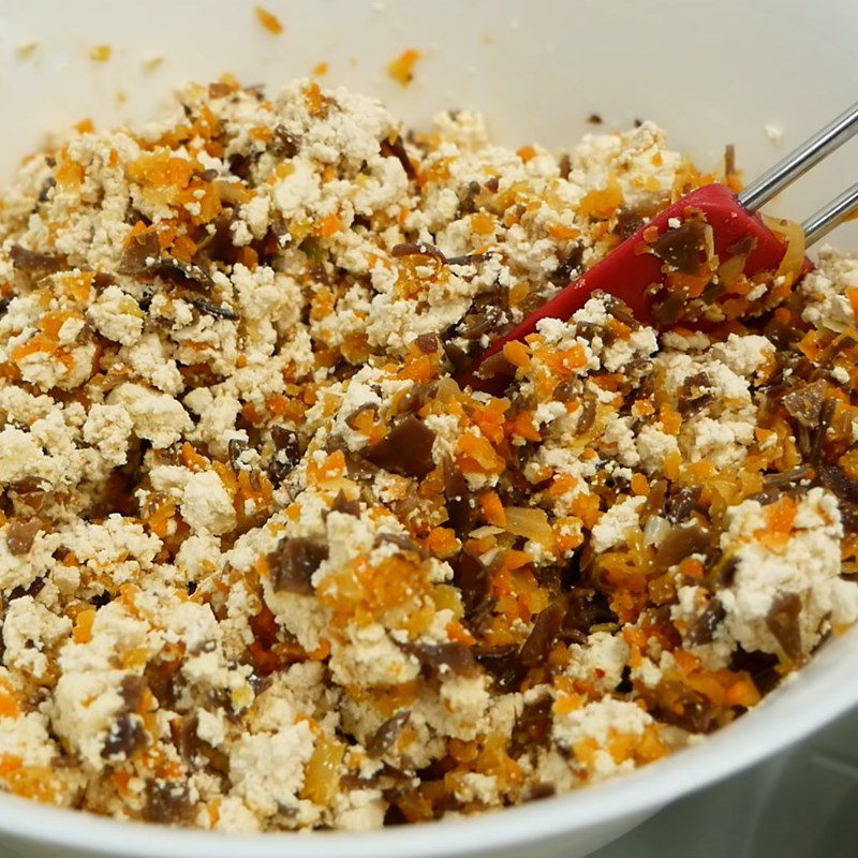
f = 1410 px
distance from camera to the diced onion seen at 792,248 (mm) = 339
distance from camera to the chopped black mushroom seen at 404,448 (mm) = 312
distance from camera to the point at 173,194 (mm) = 357
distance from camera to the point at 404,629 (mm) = 288
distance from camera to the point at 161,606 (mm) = 313
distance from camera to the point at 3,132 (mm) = 392
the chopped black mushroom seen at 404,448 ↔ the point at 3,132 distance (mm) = 164
